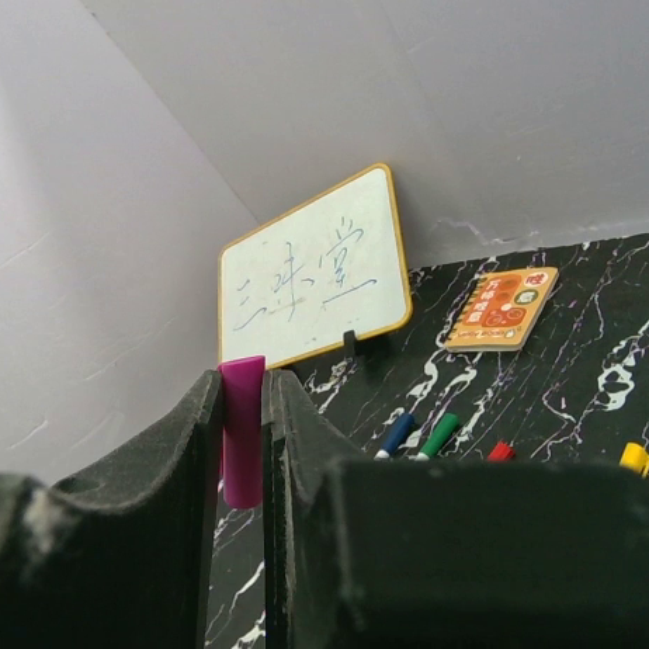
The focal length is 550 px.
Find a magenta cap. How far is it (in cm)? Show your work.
Position in the image: (242, 460)
Opposite edges: (241, 360), (241, 509)
Apparent size = 509 − 360 = 149 px
Physical size ≈ 4.1 cm
Distance = focal length × physical size ÷ apparent size = 550 × 4.1 ÷ 149 = 15.1 cm
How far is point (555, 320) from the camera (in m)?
0.472
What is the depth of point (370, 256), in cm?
63.2
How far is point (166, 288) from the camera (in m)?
0.834
